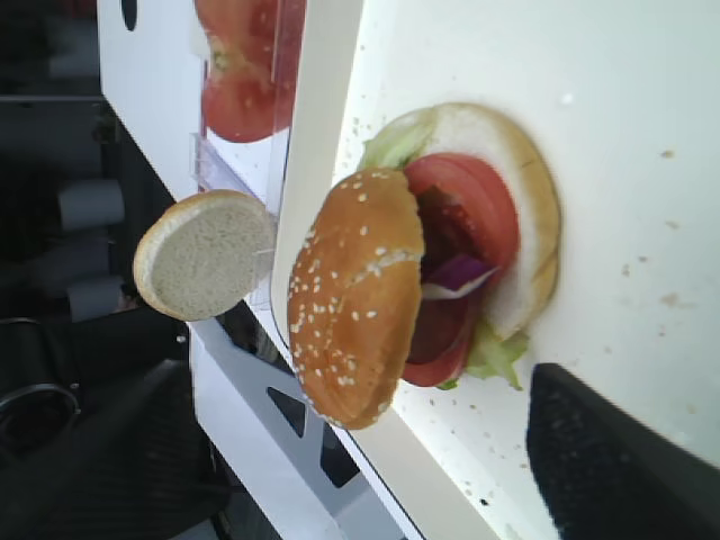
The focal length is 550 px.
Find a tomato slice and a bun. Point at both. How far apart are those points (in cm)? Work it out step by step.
Tomato slice: at (468, 216), depth ≈ 18.0 cm
Bun: at (353, 304), depth ≈ 15.5 cm
Gap in the image plane ≈ 4.6 cm
Depth gap = 18.0 - 15.5 = 2.5 cm
Straight-line distance = √(gap in the image plane² + depth gap²) = √(4.6² + 2.5²) = 5.2 cm
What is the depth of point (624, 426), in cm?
8.9
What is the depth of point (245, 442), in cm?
50.9
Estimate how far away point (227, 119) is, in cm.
28.0
